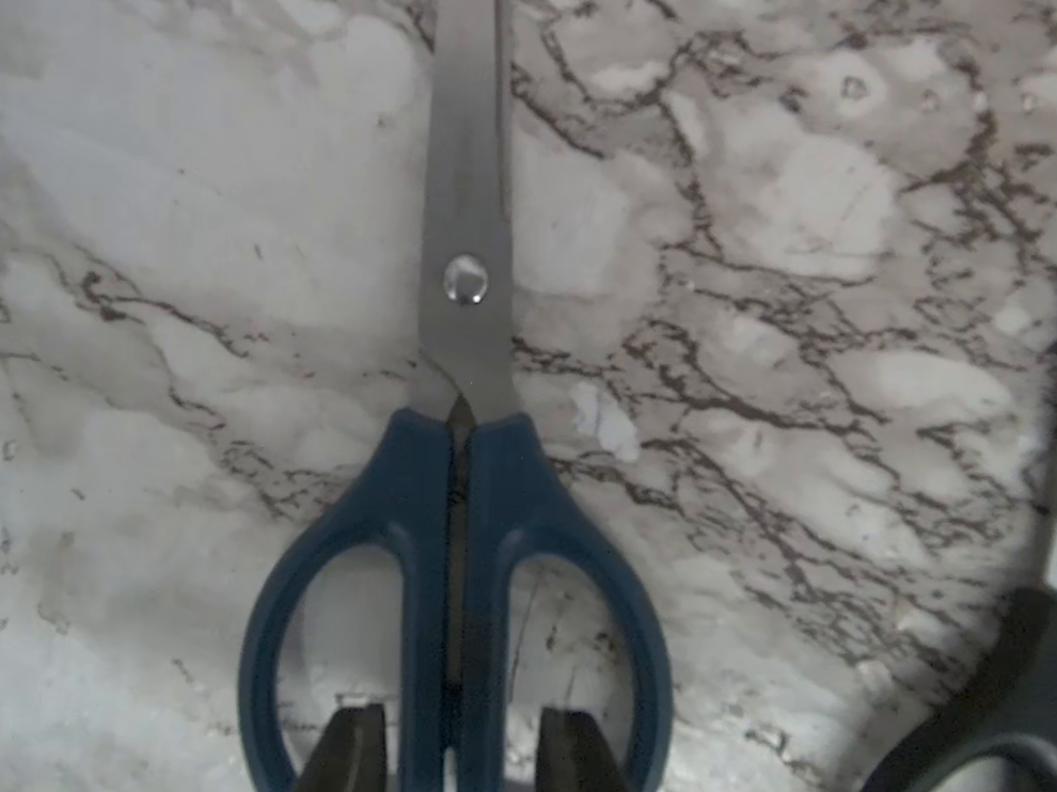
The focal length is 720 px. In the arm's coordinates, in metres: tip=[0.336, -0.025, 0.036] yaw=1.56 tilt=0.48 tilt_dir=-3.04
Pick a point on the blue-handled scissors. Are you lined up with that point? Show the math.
Blue-handled scissors: pixel (529, 522)
Going straight down, the gripper lands at: (463, 702)
Gap right in the picture ≈ 0.010 m
Gap up in the picture ≈ 0.024 m
Picture right, in the arm's axes = (cos(yaw), sin(yaw)) = (cos(1.56), sin(1.56)) = (0.011, 1.000)
Picture up, in the arm's axes = (-sin(yaw), cos(yaw)) = (-1.000, 0.011)
Move = gap right × picture right + gap up × picture up = 0.010 × (0.011, 1.000) + 0.024 × (-1.000, 0.011) = (-0.024, 0.010) m
Target = tip + move = (0.336, -0.025) + (-0.024, 0.010) = (0.312, -0.015) m
Length of the move = √((-0.024)² + 0.010²) = 0.026 m
Lined up (within 0.02 m)? 0.026 ≥ 0.02, so no
